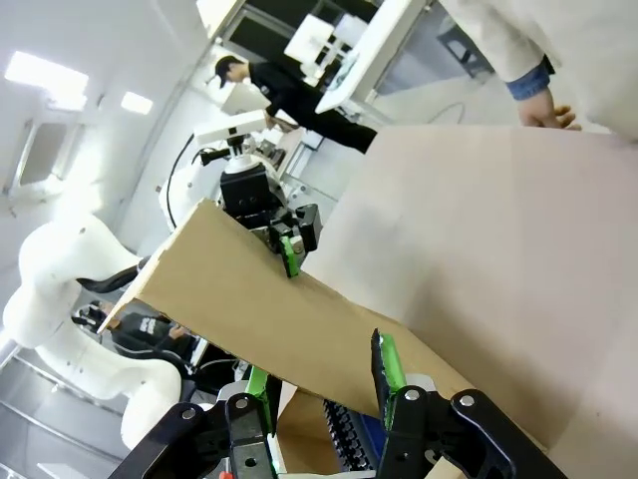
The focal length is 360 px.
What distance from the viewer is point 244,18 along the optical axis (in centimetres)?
520.4

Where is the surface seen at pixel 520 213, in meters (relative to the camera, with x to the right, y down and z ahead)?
(0.202, -0.035, 0.325)

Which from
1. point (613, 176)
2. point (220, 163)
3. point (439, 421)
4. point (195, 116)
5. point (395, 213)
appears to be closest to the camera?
point (439, 421)

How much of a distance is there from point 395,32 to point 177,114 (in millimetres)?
4968

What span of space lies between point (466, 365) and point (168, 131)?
236.49 inches

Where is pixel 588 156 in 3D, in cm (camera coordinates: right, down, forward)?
(25.0, -8.5, 26.3)

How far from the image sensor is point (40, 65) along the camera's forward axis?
157.4 centimetres

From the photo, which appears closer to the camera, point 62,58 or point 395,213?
point 395,213

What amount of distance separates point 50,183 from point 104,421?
218.4cm

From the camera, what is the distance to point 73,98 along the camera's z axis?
221.7cm

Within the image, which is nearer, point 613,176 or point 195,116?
point 613,176

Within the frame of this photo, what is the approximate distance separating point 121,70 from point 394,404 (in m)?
3.742

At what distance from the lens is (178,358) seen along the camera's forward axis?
2.334 meters

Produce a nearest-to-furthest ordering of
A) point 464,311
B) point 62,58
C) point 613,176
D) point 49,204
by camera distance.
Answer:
point 613,176 → point 464,311 → point 62,58 → point 49,204

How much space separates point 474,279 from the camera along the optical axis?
35.3cm

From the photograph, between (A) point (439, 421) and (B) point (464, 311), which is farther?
(B) point (464, 311)

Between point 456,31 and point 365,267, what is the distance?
2.276 meters

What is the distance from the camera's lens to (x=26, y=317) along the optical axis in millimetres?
568

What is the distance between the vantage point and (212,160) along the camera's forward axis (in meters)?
0.401

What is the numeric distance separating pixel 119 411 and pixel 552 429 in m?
3.660

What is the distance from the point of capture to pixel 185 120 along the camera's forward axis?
5.381 m

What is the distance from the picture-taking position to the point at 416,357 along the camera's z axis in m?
0.299

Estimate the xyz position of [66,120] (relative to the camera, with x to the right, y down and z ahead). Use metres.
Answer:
(-2.017, -1.024, 2.291)
